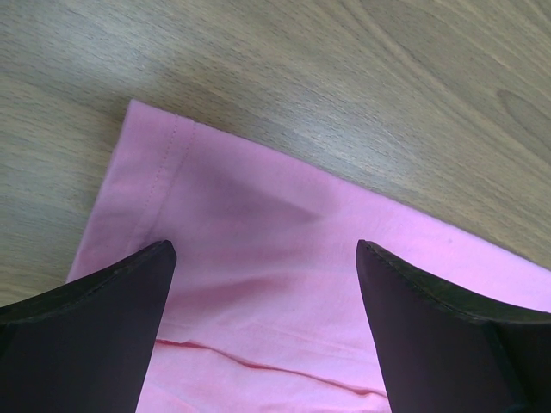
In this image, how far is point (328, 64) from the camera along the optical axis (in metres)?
0.150

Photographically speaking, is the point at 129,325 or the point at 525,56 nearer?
the point at 129,325

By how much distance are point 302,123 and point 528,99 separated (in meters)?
0.135

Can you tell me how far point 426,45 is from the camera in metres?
0.160

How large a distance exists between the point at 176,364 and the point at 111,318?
0.092 metres

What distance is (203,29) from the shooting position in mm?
132

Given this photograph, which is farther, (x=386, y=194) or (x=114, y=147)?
(x=386, y=194)

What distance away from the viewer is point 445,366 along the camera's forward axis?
0.244ft

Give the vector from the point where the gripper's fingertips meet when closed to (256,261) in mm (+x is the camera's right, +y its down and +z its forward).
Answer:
(-5, 9, 19)

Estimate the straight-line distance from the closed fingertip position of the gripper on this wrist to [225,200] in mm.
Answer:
28

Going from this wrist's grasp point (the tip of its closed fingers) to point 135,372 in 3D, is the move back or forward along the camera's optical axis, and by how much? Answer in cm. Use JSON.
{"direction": "back", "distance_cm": 3.8}

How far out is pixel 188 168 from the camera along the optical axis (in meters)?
0.143

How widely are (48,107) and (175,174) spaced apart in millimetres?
52

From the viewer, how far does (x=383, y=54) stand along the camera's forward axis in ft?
0.511

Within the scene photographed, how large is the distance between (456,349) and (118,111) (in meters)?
0.137

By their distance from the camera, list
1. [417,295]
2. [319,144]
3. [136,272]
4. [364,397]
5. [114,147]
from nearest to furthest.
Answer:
[417,295]
[136,272]
[114,147]
[319,144]
[364,397]

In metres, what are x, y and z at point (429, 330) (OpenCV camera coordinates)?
(0.037, 0.029, 0.082)

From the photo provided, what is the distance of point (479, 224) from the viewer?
205 millimetres

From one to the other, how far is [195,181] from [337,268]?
0.295 ft

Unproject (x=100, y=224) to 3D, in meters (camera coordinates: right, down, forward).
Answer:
(-0.075, 0.005, 0.142)

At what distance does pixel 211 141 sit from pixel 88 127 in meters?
0.048

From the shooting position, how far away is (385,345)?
0.116 meters

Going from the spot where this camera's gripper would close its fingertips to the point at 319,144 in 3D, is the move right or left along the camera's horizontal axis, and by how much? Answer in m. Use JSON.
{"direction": "right", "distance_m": 0.026}

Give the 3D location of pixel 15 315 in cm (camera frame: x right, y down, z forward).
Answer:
(-5.7, 2.2, 7.2)

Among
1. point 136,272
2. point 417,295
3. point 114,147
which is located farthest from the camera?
point 114,147

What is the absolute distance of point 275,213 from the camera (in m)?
0.163

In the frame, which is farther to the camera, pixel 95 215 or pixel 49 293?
pixel 95 215
